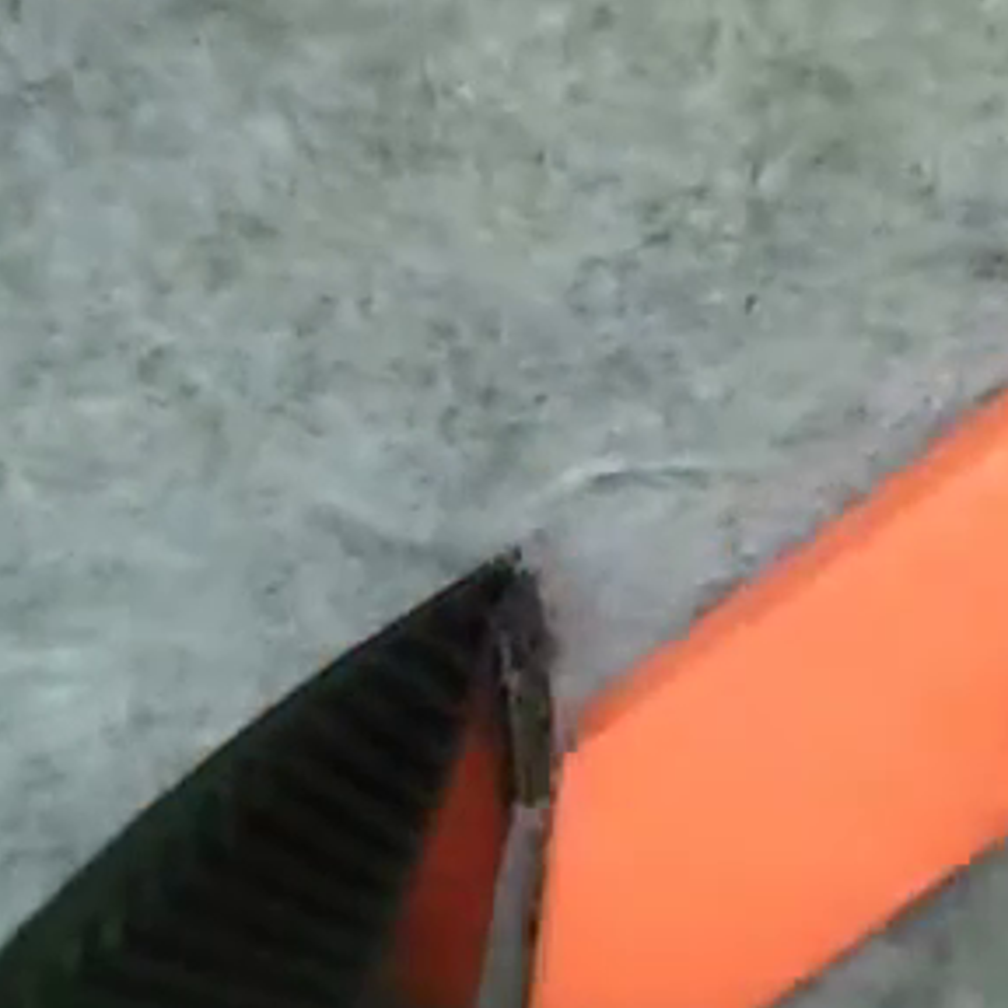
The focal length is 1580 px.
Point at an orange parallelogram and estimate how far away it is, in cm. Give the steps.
Location: (838, 736)
Opposite edges: (704, 616), (915, 896)
Apparent size = √((915 − 704)² + (896 − 616)²) = 351 px
True size ≈ 2.6 cm
Depth = focal length × true size ÷ apparent size = 1580 × 2.6 ÷ 351 = 11.7 cm
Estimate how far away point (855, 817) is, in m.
0.12
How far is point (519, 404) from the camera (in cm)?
11.7
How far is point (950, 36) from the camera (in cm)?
11.4
